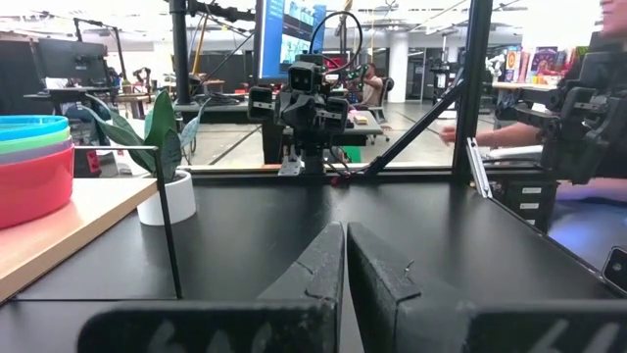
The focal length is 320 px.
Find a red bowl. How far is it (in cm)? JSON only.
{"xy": [35, 179], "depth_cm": 23.0}
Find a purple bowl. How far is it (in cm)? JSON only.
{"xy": [26, 155], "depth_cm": 22.2}
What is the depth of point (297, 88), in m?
0.581
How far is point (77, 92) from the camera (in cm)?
388.1
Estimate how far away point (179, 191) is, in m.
0.556
